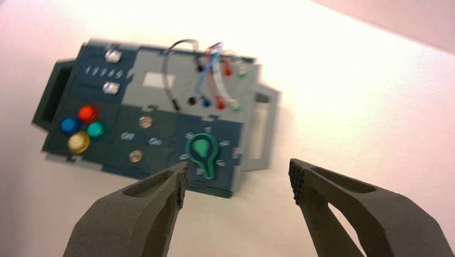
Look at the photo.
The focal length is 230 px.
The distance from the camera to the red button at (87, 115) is 35.8 cm.
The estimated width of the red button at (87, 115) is 3.0 cm.
